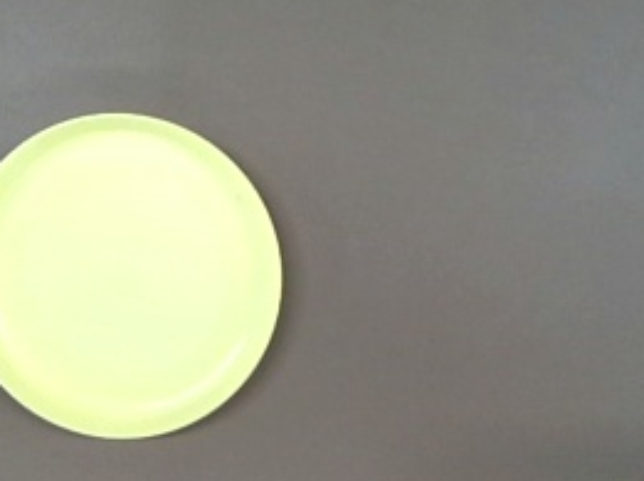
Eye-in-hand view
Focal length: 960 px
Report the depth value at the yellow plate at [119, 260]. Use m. 0.556 m
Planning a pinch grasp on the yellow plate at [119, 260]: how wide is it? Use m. 0.185 m
